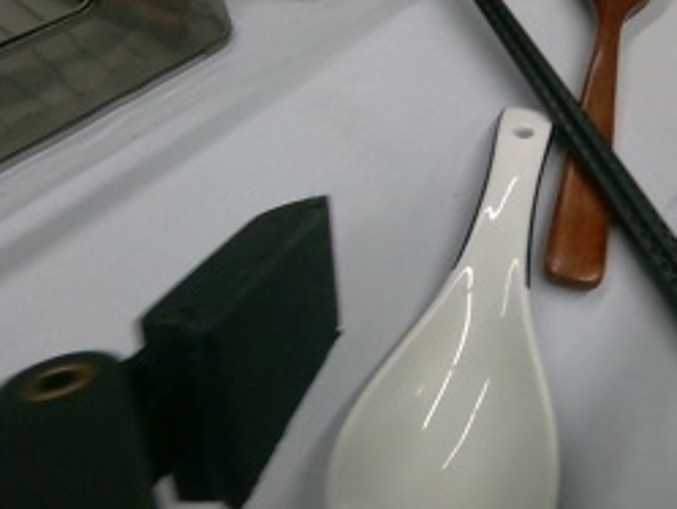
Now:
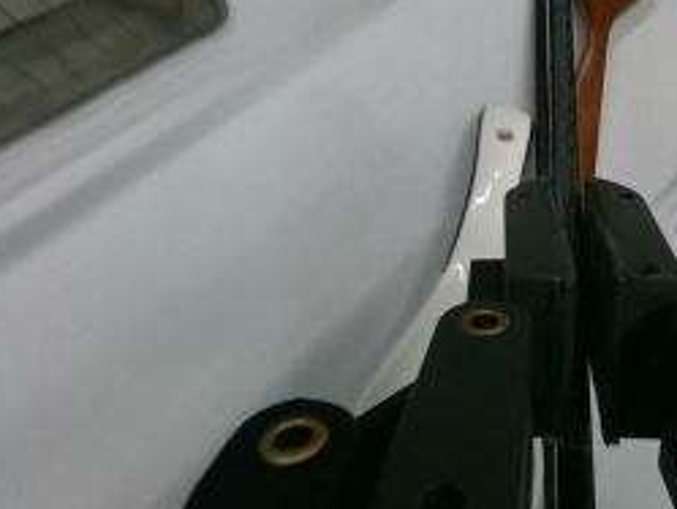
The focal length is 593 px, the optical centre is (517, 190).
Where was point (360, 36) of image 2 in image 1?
[365, 48]
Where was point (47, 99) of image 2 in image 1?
[50, 118]
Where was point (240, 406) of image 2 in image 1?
hidden
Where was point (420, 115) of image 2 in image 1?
[426, 120]
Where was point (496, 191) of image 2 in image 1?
[505, 187]
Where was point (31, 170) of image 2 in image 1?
[33, 189]
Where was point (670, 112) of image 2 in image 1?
out of view
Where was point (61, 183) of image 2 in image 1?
[61, 201]
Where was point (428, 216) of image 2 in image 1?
[436, 219]
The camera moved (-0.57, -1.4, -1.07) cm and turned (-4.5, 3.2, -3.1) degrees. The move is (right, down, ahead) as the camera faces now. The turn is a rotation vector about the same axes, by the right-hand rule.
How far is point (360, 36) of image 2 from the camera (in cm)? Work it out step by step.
Match in image 1: (365, 48)
Lens distortion: small
Without the rotation = (365, 48) rotated by (4.5, -3.2, 3.1) degrees = (335, -14)
Shift in y = -14 - 36 = -50 px
Pixels from centre = -14 - 190 = -204 px
Depth = (focal length * move down - pixels from centre * move ahead) / shift = (593 * (-1.4) - (-204) * (-1.07)) / (-50) = (-830.2 - 218.28) / (-50) = -1048.48 / (-50) = 21.0 cm
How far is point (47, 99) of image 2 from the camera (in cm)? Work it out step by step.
Match in image 1: (50, 118)
Lens distortion: small
Without the rotation = (50, 118) rotated by (4.5, -3.2, 3.1) degrees = (-8, 38)
Shift in y = 38 - 99 = -61 px
Pixels from centre = 38 - 190 = -152 px
Depth = (focal length * move down - pixels from centre * move ahead) / shift = (593 * (-1.4) - (-152) * (-1.07)) / (-61) = (-830.2 - 162.64) / (-61) = -992.84 / (-61) = 16.3 cm
